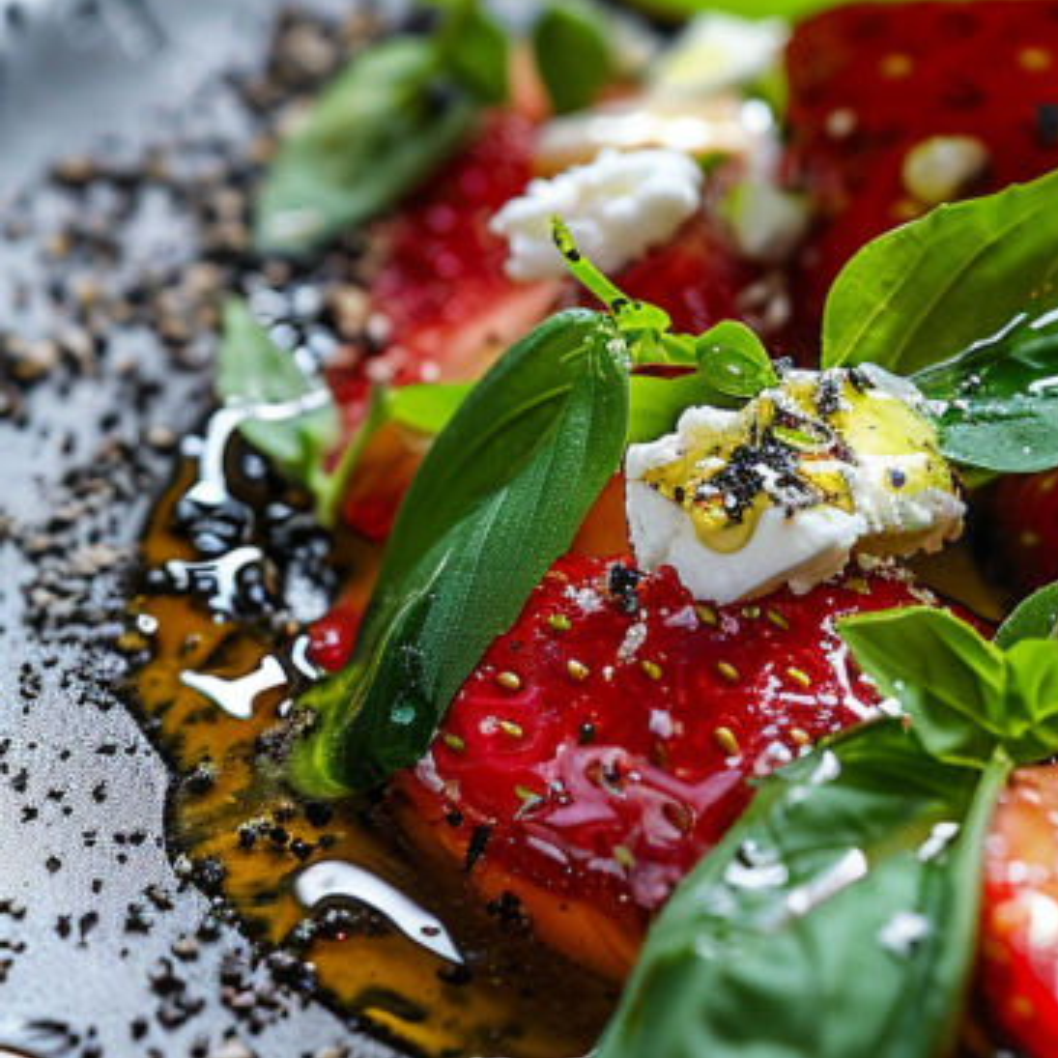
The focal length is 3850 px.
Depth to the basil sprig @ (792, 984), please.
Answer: Estimated at 19.8 centimeters.
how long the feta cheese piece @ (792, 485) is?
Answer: Probably 1.8 centimeters.
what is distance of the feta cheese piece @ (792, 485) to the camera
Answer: That's 21.9 centimeters.
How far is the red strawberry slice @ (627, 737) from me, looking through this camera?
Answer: It's 22.0 centimeters away.
